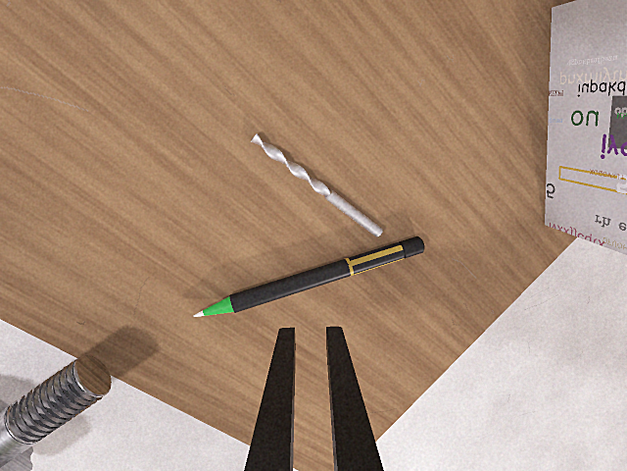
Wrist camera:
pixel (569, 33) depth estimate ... 174 mm.
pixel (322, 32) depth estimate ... 162 mm.
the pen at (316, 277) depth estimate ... 188 mm.
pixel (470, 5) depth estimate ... 172 mm.
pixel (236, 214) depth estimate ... 178 mm.
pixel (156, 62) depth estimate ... 151 mm.
